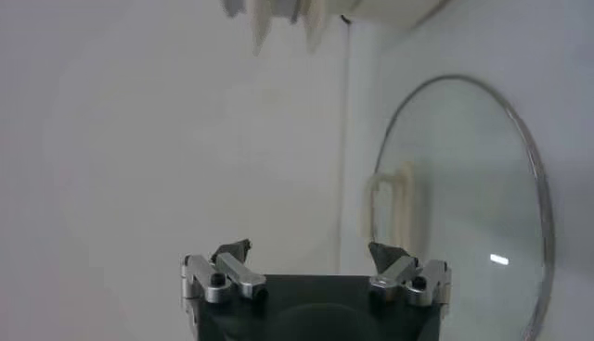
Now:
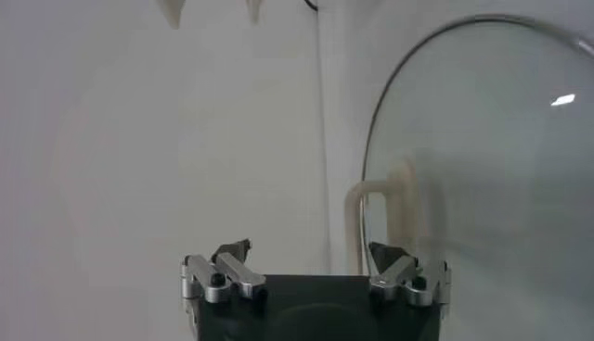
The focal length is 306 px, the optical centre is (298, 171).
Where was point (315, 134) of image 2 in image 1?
[336, 133]
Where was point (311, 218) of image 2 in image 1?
[327, 204]
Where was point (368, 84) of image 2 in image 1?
[386, 102]
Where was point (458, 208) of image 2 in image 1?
[440, 202]
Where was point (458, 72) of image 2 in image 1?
[449, 110]
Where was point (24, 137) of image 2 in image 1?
[98, 117]
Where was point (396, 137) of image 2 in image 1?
[404, 147]
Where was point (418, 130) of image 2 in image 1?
[419, 144]
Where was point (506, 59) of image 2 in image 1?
[476, 109]
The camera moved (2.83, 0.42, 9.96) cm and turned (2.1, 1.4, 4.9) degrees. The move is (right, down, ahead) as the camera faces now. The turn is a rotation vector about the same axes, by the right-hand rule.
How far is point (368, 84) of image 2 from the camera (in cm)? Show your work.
Same point in image 1: (386, 102)
Lens distortion: small
Without the rotation = (386, 102) rotated by (-2.1, -1.4, -4.9) degrees = (372, 107)
Parallax in y = 107 − 84 = 23 px
Pixels from centre = 107 − 171 = -64 px
Depth = (focal length × move down − pixels from centre × move ahead) / parallax = (306 × 0.42 − (-64) × 9.96) / 23 = (128.52 − (-637.44)) / 23 = 765.96 / 23 = 33.3 cm
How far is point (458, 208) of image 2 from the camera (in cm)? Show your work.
Same point in image 1: (440, 202)
Lens distortion: small
Without the rotation = (440, 202) rotated by (-2.1, -1.4, -4.9) degrees = (434, 201)
Parallax in x = 434 − 458 = -24 px
Pixels from centre = 434 − 298 = 136 px
Depth = (focal length × move right − pixels from centre × move ahead) / parallax = (306 × 2.83 − 136 × 9.96) / (-24) = (865.98 − 1354.56) / (-24) = -488.58 / (-24) = 20.4 cm
